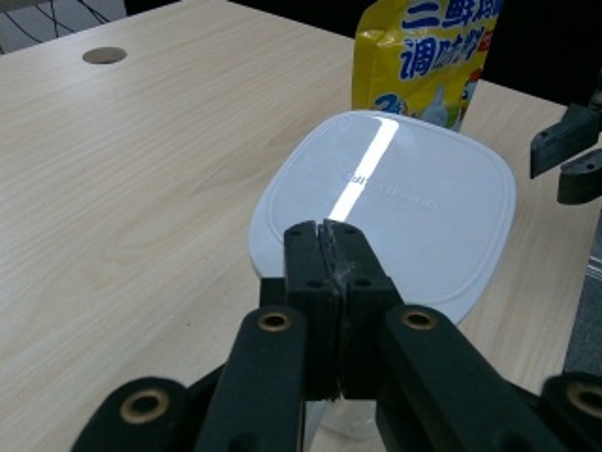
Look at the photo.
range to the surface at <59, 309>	223 mm
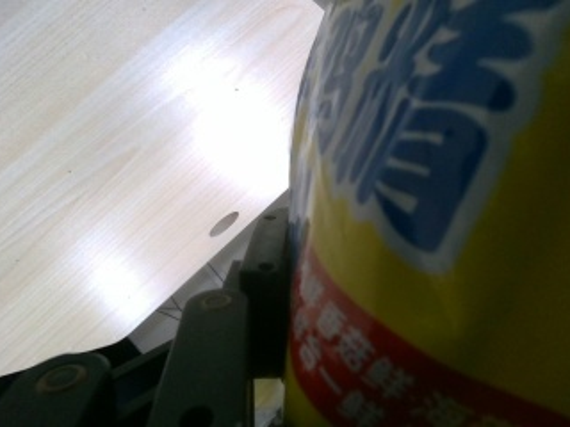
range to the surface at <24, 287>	277 mm
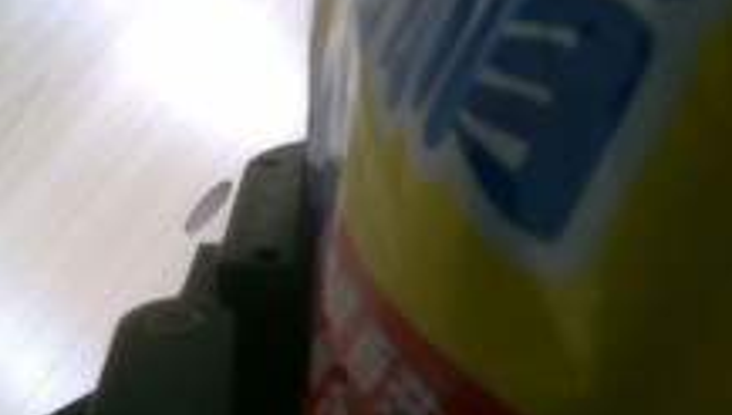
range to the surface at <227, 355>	78 mm
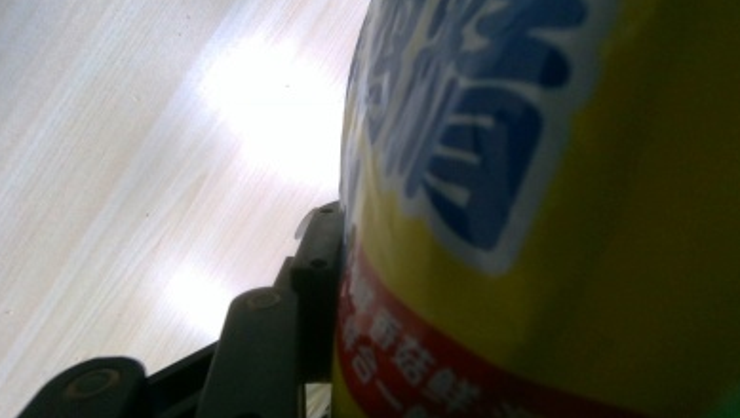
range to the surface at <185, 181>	254 mm
